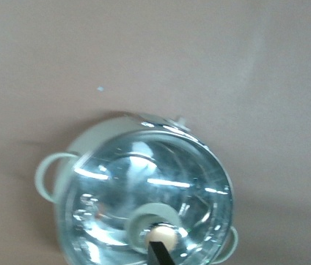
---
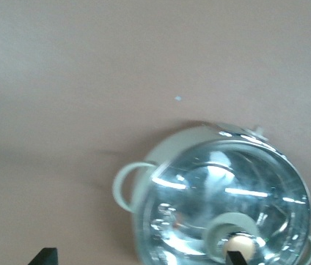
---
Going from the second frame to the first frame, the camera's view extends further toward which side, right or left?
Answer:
Right.
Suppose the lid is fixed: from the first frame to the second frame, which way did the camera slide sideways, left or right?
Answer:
Left.
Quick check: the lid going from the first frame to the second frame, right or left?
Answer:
Right.
